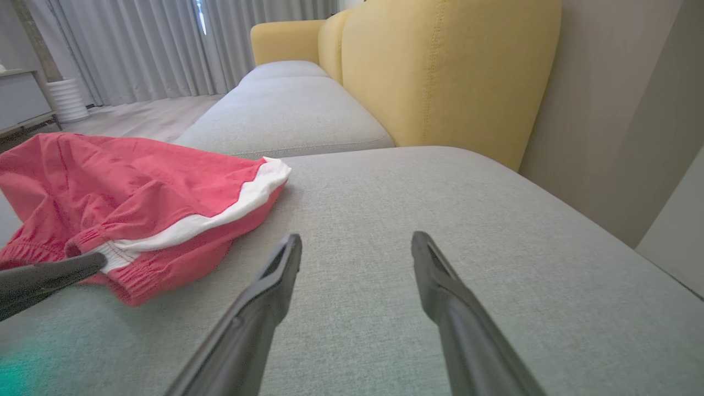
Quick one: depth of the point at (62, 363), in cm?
16.3 cm
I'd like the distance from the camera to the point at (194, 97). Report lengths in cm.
312.5 cm
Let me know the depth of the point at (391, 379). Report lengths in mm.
159 mm
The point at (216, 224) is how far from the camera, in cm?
20.7 cm
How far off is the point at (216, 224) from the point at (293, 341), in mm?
105 mm
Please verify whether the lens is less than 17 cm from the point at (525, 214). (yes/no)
no
